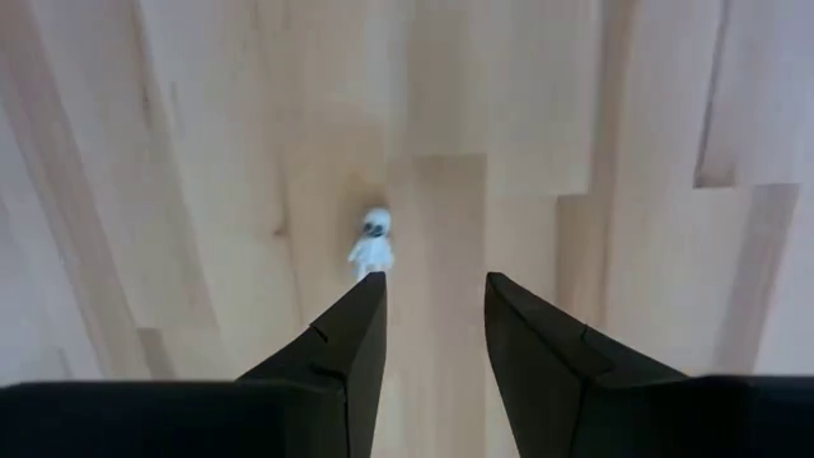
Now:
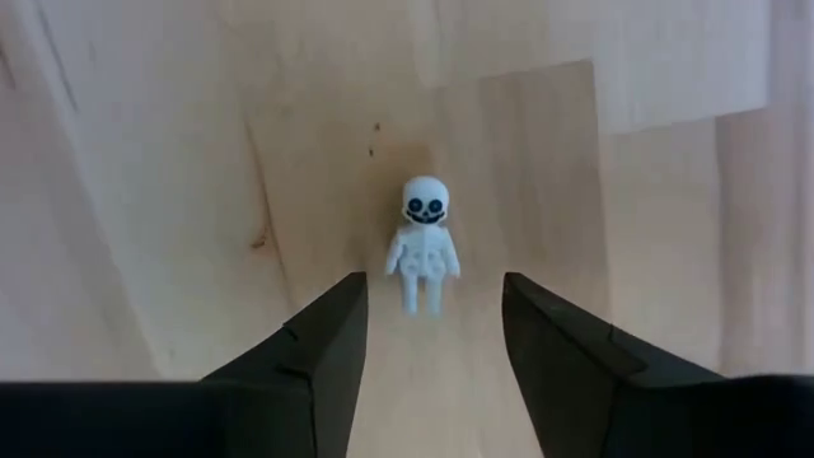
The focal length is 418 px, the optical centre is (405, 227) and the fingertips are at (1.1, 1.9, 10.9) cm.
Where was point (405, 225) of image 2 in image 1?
[364, 235]
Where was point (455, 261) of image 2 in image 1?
[389, 258]
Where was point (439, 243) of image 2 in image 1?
[380, 248]
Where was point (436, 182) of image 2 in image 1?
[384, 212]
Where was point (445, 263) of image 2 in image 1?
[383, 259]
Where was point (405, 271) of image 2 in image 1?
[359, 261]
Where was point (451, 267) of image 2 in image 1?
[386, 261]
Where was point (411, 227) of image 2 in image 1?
[367, 236]
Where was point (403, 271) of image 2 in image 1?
[358, 261]
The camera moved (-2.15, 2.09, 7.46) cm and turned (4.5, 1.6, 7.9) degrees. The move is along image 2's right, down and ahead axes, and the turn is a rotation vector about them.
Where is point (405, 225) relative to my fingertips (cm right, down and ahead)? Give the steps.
Same point in image 1: (364, 235)
Lens distortion: small
Without the rotation = (364, 235) rotated by (-4.5, -1.6, -7.9) degrees = (356, 274)
Parallax in x = 356 - 405 = -49 px
Pixels from centre = 356 - 405 = -49 px
Depth = (focal length * move right - pixels from centre * move ahead) / parallax = (418 * (-2.15) - (-49) * 7.46) / (-49) = (-898.7 - (-365.54)) / (-49) = -533.16 / (-49) = 10.9 cm
Right of the camera = (x - centre x) * depth / focal length = (405 - 405) * 10.9 / 418 = 0.0 cm
Down from the camera = (y - centre y) * depth / focal length = (225 - 227) * 10.9 / 418 = -0.1 cm
Offset = (right, down, depth) - fingertips = (0.0, -0.1, 10.9) - (1.1, 1.9, 10.9) = (-1.1, -2.0, 0.0) cm
If I closed now, would that point be between the fingertips? maybe
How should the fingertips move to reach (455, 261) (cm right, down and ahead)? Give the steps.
Same point in image 1: (389, 258)
Lens distortion: small
Without the rotation = (389, 258) rotated by (-4.5, -1.6, -7.9) degrees = (384, 294)
Parallax in x = 384 - 455 = -71 px
Pixels from centre = 384 - 405 = -21 px
Depth = (focal length * move right - pixels from centre * move ahead) / parallax = (418 * (-2.15) - (-21) * 7.46) / (-71) = (-898.7 - (-156.66)) / (-71) = -742.04 / (-71) = 10.5 cm
Right of the camera = (x - centre x) * depth / focal length = (455 - 405) * 10.5 / 418 = 1.3 cm
Down from the camera = (y - centre y) * depth / focal length = (261 - 227) * 10.5 / 418 = 0.9 cm
Offset = (right, down, depth) - fingertips = (1.3, 0.9, 10.5) - (1.1, 1.9, 10.9) = (0.2, -1.0, -0.4) cm
If I closed now, would that point be between the fingertips? maybe
